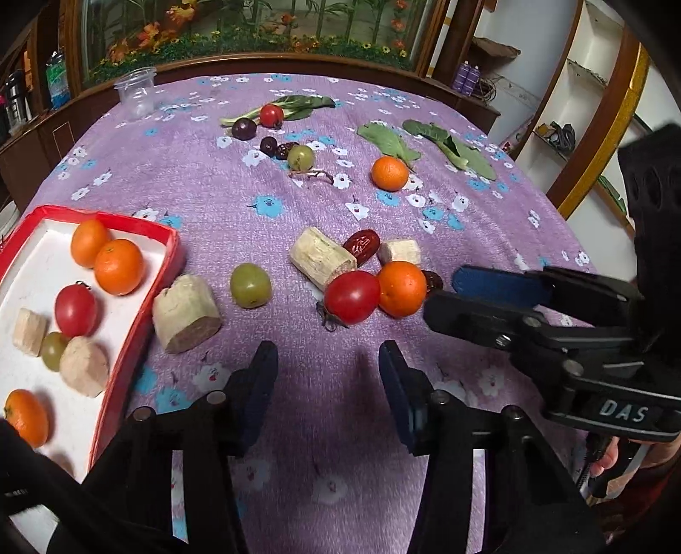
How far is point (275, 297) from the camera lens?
0.158 meters

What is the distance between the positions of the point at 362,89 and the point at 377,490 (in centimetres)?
66.2

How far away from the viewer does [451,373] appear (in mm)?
146

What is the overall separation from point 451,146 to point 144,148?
1.479ft

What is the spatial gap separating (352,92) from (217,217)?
18.30 inches

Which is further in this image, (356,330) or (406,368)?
(356,330)

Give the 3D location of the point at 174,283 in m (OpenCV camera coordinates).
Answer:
(-0.077, 0.002, 0.117)

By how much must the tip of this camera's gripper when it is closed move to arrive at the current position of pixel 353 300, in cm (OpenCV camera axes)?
(1.4, -2.4, 0.8)

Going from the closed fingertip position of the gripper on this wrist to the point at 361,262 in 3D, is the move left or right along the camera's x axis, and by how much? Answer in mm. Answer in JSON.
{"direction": "right", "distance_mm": 23}

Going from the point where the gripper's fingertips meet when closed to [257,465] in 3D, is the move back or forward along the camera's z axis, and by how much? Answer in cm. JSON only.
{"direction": "back", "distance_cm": 2.9}

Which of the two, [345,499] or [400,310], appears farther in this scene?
[400,310]

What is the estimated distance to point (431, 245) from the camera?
21.2 cm

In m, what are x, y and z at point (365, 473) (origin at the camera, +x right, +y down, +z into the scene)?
(0.019, 0.099, 0.106)

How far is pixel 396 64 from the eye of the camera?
102.3 cm

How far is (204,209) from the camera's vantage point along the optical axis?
0.191m

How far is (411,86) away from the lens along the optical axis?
1107 millimetres

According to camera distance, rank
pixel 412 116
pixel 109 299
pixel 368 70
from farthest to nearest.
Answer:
pixel 368 70
pixel 412 116
pixel 109 299

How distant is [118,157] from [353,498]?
15.68 inches

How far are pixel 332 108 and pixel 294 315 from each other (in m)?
0.370

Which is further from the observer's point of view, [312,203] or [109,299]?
[312,203]

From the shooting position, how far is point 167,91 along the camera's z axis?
36.9 centimetres

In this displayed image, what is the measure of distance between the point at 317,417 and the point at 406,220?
0.174 m

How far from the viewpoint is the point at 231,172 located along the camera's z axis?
21.9cm

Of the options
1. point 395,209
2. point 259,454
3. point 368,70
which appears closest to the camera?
point 259,454

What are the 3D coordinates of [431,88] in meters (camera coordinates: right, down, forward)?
(0.583, -1.071, 1.099)

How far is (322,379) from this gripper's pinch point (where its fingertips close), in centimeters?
1.9

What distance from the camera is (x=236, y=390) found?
0.082m
